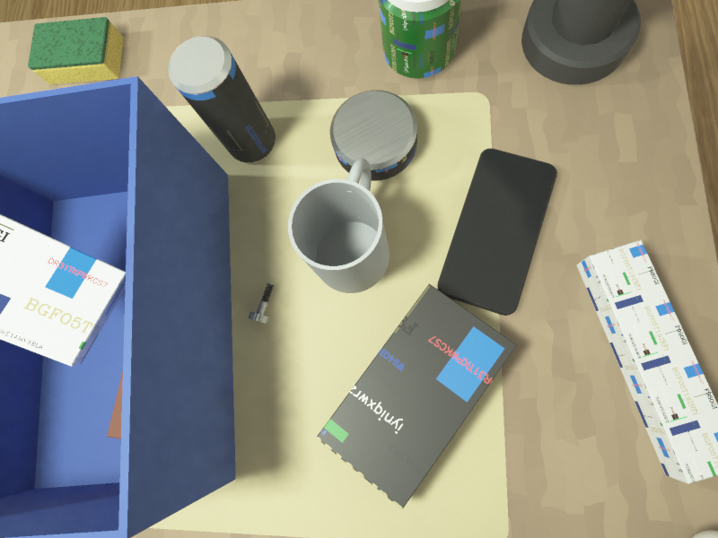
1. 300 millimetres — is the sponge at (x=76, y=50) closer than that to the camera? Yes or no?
no
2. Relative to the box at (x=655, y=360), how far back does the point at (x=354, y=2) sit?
about 151 millimetres
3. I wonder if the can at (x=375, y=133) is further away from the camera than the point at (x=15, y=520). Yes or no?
yes
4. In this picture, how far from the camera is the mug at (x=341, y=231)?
about 473 millimetres
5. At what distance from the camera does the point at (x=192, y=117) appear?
about 527 millimetres
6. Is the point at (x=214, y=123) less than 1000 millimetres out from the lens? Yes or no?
yes
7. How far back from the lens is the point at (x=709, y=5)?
about 1354 millimetres
